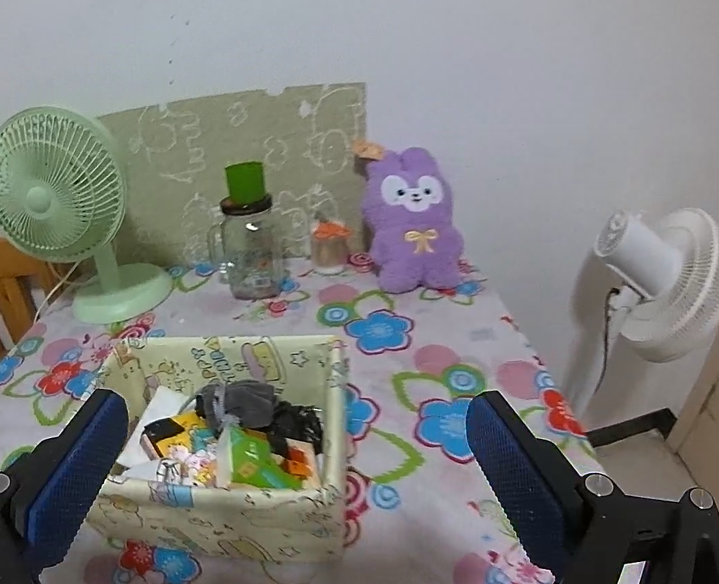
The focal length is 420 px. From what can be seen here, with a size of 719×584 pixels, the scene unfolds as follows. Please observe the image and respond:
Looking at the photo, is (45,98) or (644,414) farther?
(644,414)

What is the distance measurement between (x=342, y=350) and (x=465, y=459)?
146 millimetres

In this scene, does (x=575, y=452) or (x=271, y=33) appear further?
(x=271, y=33)

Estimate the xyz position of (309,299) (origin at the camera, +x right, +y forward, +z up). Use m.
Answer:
(-0.068, 0.581, -0.011)

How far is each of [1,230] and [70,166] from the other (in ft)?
0.557

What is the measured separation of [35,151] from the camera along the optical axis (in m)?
0.362

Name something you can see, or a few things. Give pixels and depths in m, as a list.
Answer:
- green desk fan (60, 211): 0.405 m
- purple plush rabbit (413, 224): 0.576 m
- green lid (246, 183): 0.518 m
- pale yellow fabric basket (224, 519): 0.214 m
- white floor fan (656, 279): 0.598 m
- grey sock (248, 402): 0.300 m

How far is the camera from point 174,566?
9.42 inches

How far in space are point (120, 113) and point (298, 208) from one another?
341mm

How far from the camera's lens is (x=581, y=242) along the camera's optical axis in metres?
0.764

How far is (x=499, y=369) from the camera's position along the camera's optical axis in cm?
44.2

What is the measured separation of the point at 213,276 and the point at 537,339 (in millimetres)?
676

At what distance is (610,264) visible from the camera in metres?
0.634

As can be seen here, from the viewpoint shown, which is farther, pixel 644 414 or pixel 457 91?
pixel 644 414

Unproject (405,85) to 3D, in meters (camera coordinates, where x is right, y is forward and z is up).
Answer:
(0.081, 0.599, 0.317)

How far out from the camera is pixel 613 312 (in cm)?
66.2

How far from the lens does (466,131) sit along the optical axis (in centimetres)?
64.3

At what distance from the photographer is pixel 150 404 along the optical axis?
315 mm
